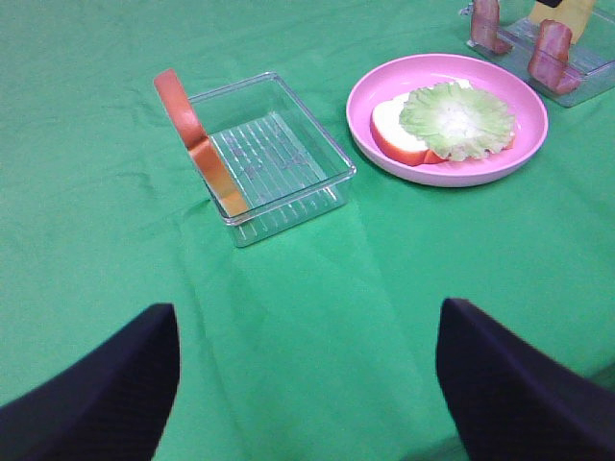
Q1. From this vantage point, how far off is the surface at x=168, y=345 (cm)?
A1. 11 cm

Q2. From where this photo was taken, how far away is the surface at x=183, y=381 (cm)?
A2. 36 cm

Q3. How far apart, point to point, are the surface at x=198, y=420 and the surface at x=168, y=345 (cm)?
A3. 27 cm

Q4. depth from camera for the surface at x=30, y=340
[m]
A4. 0.39 m

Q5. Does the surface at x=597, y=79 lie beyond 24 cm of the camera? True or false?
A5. true

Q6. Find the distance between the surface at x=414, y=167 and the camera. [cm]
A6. 49 cm

